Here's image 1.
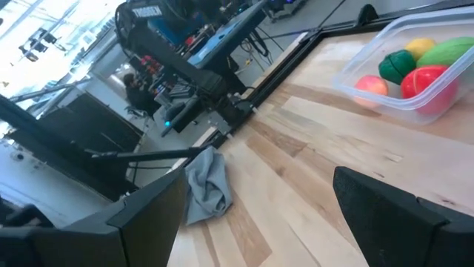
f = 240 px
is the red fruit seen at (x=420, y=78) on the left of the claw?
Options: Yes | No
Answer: No
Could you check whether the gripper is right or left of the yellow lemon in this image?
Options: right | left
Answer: left
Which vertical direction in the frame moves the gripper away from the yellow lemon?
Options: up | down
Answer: down
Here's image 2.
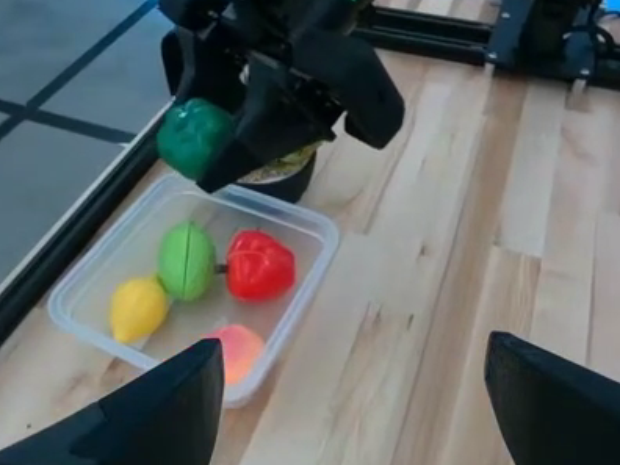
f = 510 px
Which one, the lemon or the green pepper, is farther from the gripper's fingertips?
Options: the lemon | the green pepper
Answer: the lemon
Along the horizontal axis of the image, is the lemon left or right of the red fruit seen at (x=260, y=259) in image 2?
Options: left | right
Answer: left
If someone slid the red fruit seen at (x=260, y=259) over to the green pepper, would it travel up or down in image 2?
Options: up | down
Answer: up
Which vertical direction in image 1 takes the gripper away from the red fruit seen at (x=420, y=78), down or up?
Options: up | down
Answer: down
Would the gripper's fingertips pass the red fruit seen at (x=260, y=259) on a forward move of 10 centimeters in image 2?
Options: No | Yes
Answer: No
